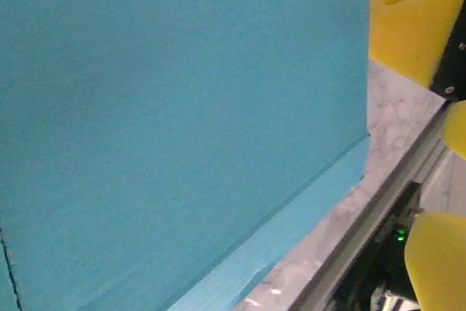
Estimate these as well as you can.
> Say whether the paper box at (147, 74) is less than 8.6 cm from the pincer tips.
yes
